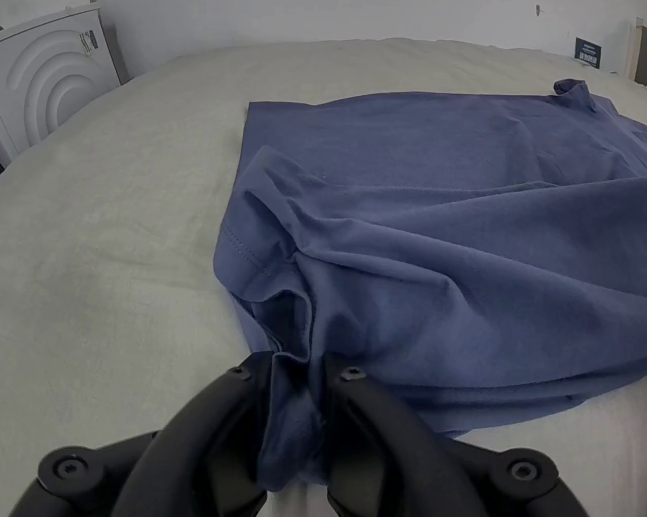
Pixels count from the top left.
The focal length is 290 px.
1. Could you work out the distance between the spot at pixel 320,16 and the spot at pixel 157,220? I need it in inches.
37
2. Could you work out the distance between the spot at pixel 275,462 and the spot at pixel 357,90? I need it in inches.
14
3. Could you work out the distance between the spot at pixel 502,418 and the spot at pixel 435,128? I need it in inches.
9
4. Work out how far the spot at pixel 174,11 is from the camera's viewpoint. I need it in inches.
26
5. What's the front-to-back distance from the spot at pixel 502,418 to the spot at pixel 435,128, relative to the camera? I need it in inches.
5
